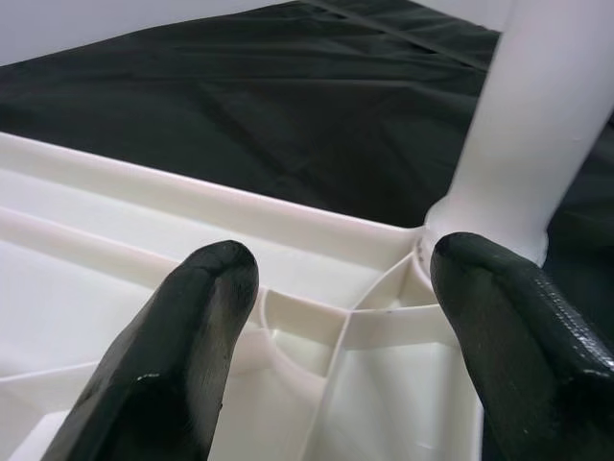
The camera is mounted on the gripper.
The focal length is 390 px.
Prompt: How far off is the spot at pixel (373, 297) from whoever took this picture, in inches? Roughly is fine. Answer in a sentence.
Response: The estimated depth of the spot at pixel (373, 297) from the camera is 6 in.

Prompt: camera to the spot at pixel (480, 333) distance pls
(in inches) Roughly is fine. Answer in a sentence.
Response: The spot at pixel (480, 333) lies at roughly 3 in from the camera.

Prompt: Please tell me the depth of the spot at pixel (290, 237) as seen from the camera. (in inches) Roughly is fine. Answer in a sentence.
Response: Relative to the camera, the spot at pixel (290, 237) sits at a depth of 8 in.

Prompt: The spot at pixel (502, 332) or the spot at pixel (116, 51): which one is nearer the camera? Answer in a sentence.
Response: Depth-wise, of the spot at pixel (502, 332) and the spot at pixel (116, 51), the nearer is the spot at pixel (502, 332).

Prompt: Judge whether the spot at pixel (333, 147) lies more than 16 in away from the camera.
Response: No

